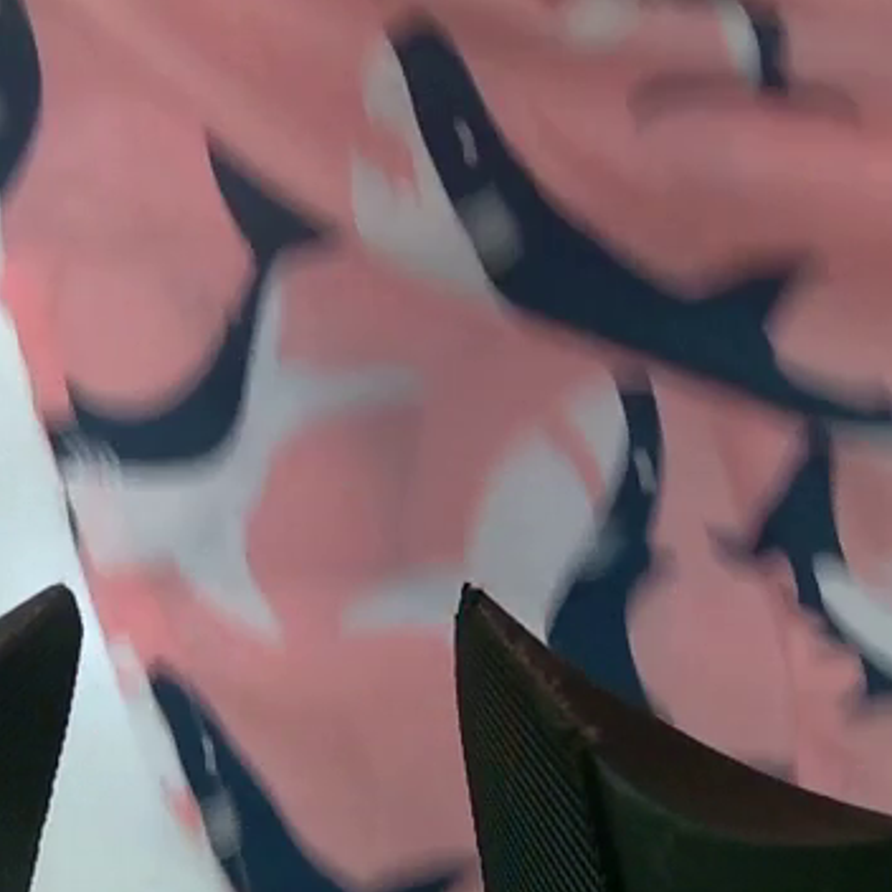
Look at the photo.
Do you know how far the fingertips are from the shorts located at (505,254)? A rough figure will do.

12 cm away.

